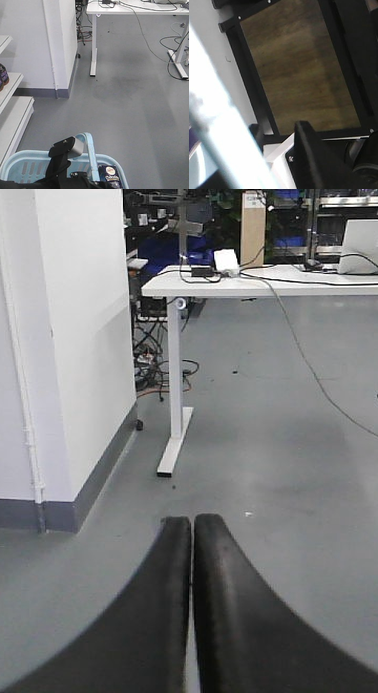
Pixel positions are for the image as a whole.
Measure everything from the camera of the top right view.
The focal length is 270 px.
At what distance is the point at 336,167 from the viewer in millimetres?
78

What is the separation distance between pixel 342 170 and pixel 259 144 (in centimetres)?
3.9

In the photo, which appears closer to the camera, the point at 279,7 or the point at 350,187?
the point at 350,187

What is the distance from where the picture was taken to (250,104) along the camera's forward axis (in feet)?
4.54

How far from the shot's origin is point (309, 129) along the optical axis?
10.9 cm

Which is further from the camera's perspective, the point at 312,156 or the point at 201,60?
the point at 312,156

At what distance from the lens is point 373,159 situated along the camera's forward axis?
1.193 ft

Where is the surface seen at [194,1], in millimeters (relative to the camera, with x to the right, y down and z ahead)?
(-407, -427, 1191)

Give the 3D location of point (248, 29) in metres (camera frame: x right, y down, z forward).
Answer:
(-0.162, -0.301, 1.222)

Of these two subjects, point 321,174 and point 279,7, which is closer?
point 321,174

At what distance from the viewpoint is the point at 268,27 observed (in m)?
1.14

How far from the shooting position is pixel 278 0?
44.22 inches

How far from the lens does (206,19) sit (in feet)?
3.98

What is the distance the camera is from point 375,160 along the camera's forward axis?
361 millimetres

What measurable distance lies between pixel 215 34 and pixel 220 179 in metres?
1.26

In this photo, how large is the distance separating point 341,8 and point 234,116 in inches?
39.31

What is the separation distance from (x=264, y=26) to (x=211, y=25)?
256 millimetres
